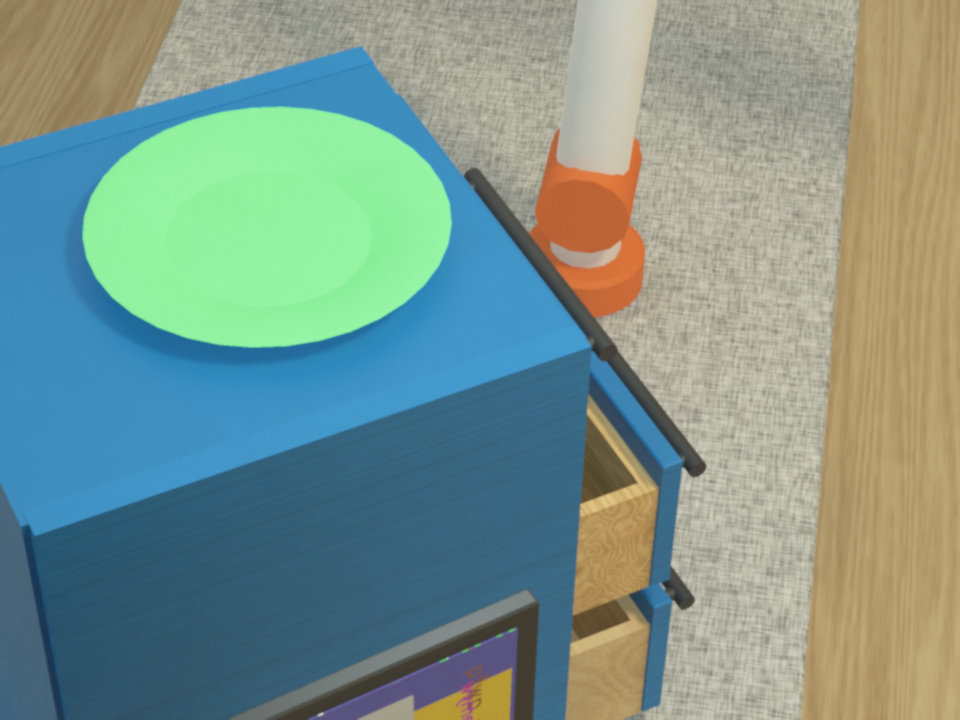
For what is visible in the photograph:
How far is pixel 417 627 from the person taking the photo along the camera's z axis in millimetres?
1125

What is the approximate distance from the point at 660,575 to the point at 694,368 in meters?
0.342

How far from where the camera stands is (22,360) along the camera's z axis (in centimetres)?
103.3

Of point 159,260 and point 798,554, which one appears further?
point 798,554

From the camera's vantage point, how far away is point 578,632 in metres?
1.359

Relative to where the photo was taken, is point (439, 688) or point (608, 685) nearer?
point (439, 688)

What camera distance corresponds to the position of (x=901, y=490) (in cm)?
258.2

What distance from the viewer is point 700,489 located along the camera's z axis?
147.7cm

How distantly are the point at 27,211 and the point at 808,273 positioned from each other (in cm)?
69.7

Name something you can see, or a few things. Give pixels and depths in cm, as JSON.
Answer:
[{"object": "plate", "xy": [267, 227], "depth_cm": 109.6}]

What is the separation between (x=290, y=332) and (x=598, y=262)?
57.6 cm

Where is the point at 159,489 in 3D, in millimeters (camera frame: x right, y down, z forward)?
(-139, 56, 976)

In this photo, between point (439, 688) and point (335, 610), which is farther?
point (335, 610)

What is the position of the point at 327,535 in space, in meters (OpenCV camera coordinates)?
(-0.071, 0.081, 1.046)

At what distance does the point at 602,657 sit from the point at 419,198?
1.033 ft

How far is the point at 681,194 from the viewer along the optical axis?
1.692 meters

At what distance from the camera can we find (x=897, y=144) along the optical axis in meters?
3.037

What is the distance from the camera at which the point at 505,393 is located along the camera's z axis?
3.406 ft
